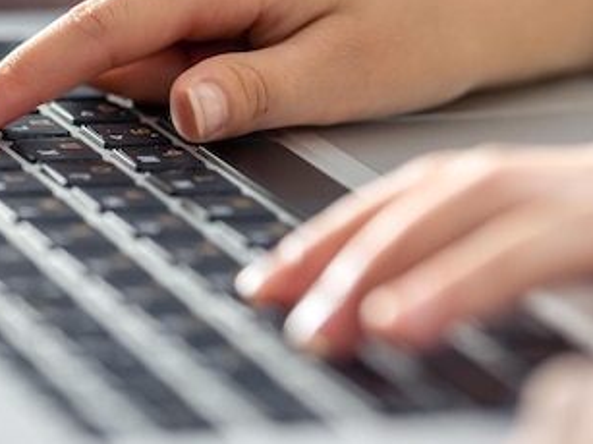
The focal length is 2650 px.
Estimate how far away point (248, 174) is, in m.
0.452
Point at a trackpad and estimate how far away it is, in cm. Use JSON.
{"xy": [474, 134], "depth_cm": 49.7}
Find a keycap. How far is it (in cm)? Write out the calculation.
Position in the image: (85, 172)
Edges: (45, 168), (132, 180)
Size in pixels = sqrt((132 - 45)^2 + (180 - 168)^2) = 88 px
True size: about 1.5 cm
Depth = focal length * true size / size in pixels = 2650 * 1.5 / 88 = 45.2 cm
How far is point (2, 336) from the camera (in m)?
0.365
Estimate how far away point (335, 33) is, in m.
0.498
